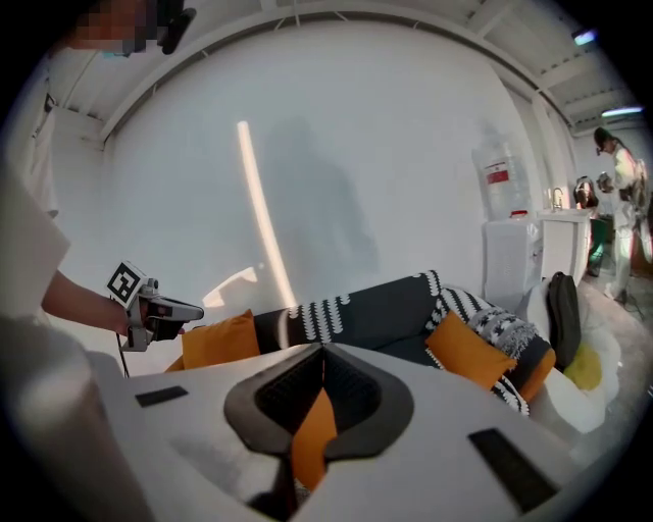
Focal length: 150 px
**Does point (287, 156) appear deeper in the image than point (231, 276)? Return a boolean.**
False

**Depth reading at point (200, 153)? Answer in inches. No need to be exact. Reply in plain English.**
23 inches, roughly.

**Depth of point (310, 268) from the viewer? Answer in inches. No need to be exact. Reply in plain English.**
I'd say 29 inches.

**Check whether the distance from the camera to point (270, 190) is below 10 inches. Return a boolean.**
False

**depth from camera for point (421, 308)
Answer in inches. No need to be exact. Reply in plain English.**
The camera is 27 inches from point (421, 308).

**i need the depth for point (355, 192)
Answer in inches. No need to be exact. Reply in plain English.**
I'd estimate 26 inches.

